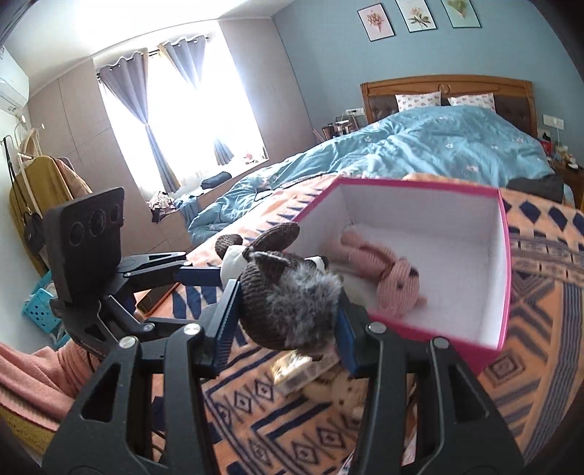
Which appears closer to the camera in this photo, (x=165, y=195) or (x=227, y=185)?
(x=165, y=195)

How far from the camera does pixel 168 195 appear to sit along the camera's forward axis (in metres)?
2.14

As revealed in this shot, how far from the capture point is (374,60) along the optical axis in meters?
1.63

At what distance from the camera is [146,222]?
185.6 centimetres

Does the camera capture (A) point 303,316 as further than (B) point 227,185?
No

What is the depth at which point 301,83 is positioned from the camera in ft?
8.15

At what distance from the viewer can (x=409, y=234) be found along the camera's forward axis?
352 mm

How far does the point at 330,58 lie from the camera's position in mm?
1955

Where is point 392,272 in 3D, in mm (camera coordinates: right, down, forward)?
(129, 50, 239)

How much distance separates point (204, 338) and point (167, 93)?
2669 mm

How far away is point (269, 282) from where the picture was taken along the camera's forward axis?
104 mm

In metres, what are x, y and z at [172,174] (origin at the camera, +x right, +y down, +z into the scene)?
(-1.185, -0.595, 2.150)

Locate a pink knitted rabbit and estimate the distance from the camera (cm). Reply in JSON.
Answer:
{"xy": [387, 270], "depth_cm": 25.0}

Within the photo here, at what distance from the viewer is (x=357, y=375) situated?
2.46 inches

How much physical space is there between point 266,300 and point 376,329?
1.98 inches

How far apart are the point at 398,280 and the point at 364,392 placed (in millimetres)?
131

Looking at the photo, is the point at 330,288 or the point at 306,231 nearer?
the point at 330,288

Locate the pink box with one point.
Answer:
(504, 256)

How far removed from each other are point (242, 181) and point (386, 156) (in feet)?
2.63
